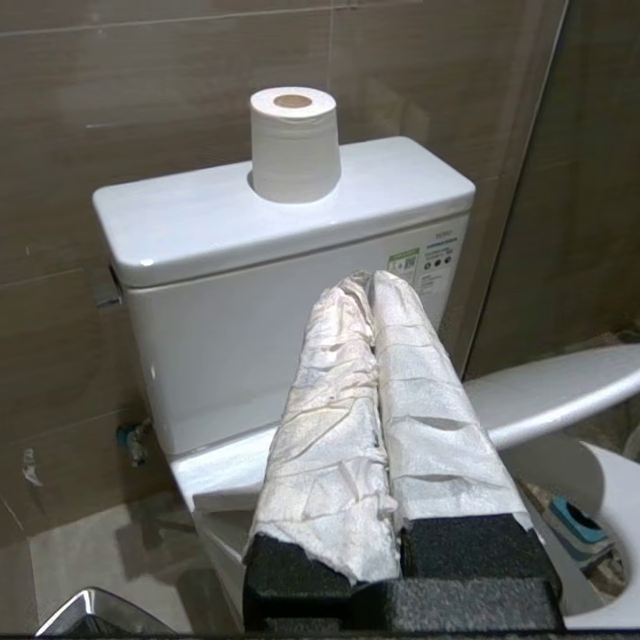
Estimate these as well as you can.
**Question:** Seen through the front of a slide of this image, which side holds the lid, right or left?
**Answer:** Left

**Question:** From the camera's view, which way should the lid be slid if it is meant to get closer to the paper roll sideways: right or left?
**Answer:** Right

